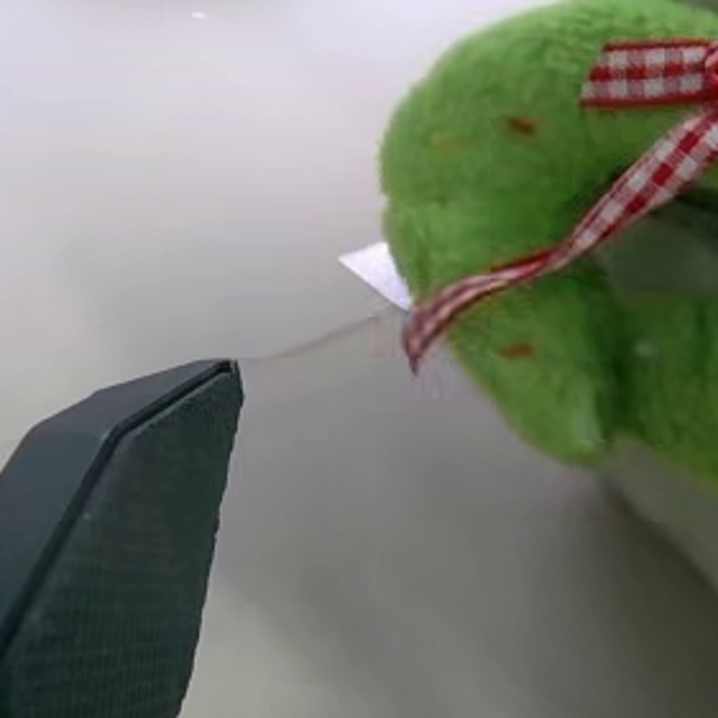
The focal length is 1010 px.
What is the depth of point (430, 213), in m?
0.124
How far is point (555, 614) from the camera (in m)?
0.170
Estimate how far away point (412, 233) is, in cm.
12.6
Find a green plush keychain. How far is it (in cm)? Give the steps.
Position in the image: (596, 111)
Endpoints: (618, 439), (713, 15)
Size in pixels = √((713 - 618)² + (439 - 15)²) = 435 px
True size ≈ 5.0 cm
Distance = focal length · true size / size in pixels = 1010 · 5.0 / 435 = 11.6 cm
